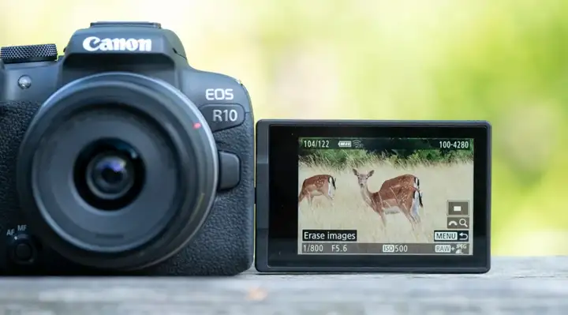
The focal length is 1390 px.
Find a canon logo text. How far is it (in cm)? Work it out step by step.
Location: (116, 44)
Edge pixels: (83, 43), (151, 45)
Apparent size = √((151 - 83)² + (45 - 43)²) = 68 px
True size ≈ 2.3 cm
Distance from the camera = focal length · true size / apparent size = 1390 · 2.3 / 68 = 47.0 cm
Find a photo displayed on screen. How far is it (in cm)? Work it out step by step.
Location: (385, 196)
Edge pixels: (298, 196), (472, 196)
Apparent size = 472 - 298 = 174 px
True size ≈ 6.1 cm
Distance from the camera = focal length · true size / apparent size = 1390 · 6.1 / 174 = 48.7 cm
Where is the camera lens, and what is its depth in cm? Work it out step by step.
Location: (117, 170)
Edge pixels: (20, 199), (214, 142)
Apparent size = √((214 - 20)² + (199 - 142)²) = 202 px
True size ≈ 6.9 cm
Distance from the camera = focal length · true size / apparent size = 1390 · 6.9 / 202 = 47.5 cm
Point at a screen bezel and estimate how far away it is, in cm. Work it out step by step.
Location: (285, 196)
Edge pixels: (257, 196), (489, 196)
Apparent size = 489 - 257 = 232 px
True size ≈ 8.2 cm
Distance from the camera = focal length · true size / apparent size = 1390 · 8.2 / 232 = 49.1 cm
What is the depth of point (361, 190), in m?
0.490
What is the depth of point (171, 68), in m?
0.482
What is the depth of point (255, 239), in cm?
49.1
